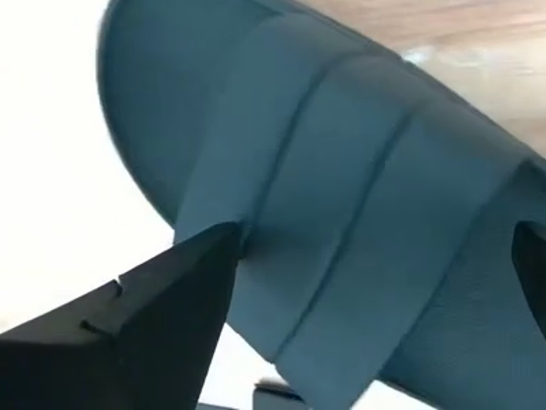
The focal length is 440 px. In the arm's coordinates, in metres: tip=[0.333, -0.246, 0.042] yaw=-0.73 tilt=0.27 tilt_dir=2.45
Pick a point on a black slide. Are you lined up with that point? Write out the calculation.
Black slide: pixel (474, 250)
Spot straight below the gripper: (379, 245)
Gap right in the image ≈ 0.024 m
Gap up in the image ≈ -0.020 m
Image right, in the arm's axes = (cos(yaw), sin(yaw)) = (cos(-0.73), sin(-0.73)) = (0.745, -0.667)
Image up, in the arm's axes = (-sin(yaw), cos(yaw)) = (0.667, 0.745)
Move = gap right × image right + gap up × image up = 0.024 × (0.745, -0.667) + (-0.020) × (0.667, 0.745) = (0.005, -0.031) m
New position = tip + move = (0.333, -0.246) + (0.005, -0.031) = (0.338, -0.277) m
Length of the move = √(0.005² + (-0.031)²) = 0.031 m
Lined up (within 0.02 m)? 0.031 ≥ 0.02, so no
